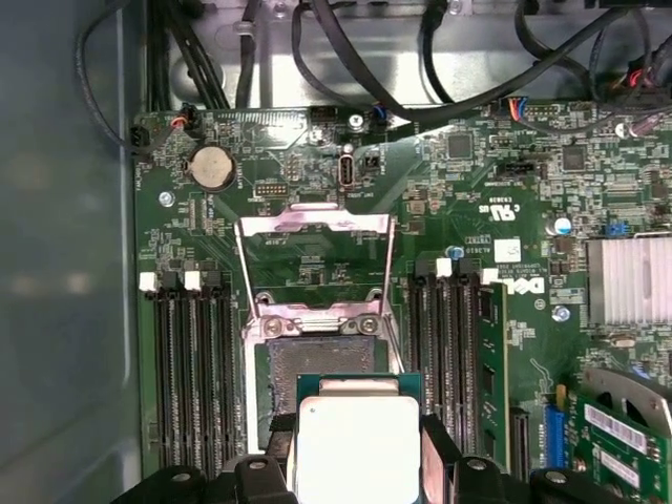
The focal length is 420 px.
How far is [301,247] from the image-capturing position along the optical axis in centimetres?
20.7

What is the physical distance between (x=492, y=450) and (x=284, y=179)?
160 millimetres

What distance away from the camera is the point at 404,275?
207mm

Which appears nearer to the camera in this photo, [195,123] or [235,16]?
[195,123]

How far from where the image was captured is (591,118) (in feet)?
0.686

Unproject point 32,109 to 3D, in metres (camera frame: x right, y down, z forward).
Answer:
(-0.102, -0.049, 0.138)

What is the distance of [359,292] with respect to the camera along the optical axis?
207 millimetres

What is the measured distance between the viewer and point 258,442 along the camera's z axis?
204 millimetres

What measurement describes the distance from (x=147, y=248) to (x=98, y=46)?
9.2 cm

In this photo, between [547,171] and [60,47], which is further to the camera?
[547,171]

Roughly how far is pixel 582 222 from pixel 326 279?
0.133 metres

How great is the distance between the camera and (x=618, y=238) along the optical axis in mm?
204

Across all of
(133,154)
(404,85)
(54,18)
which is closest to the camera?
(54,18)

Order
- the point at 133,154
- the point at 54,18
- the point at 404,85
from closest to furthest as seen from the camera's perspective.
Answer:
the point at 54,18
the point at 133,154
the point at 404,85

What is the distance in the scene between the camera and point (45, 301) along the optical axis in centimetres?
14.2

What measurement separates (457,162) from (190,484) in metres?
0.178

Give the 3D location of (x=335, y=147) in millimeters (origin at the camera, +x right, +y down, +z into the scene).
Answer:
(1, -54, 208)

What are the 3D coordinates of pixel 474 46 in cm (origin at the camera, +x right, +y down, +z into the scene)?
(7.5, -11.2, 22.1)

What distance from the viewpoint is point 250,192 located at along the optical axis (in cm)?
20.7

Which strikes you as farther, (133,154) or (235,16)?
(235,16)

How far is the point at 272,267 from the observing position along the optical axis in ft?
0.677

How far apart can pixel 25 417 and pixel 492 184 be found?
213 millimetres

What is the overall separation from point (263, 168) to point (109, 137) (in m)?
0.070
